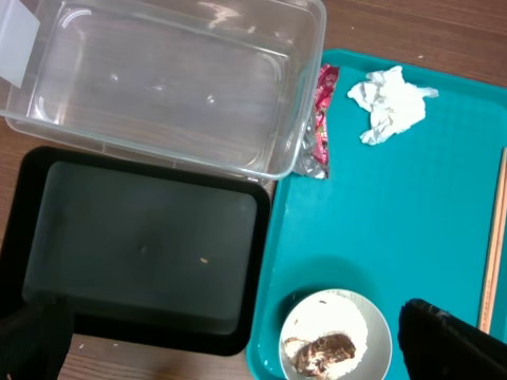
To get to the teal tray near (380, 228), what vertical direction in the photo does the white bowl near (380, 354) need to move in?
Up
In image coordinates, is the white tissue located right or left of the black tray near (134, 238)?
Right
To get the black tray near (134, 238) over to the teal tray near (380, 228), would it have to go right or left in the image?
Right
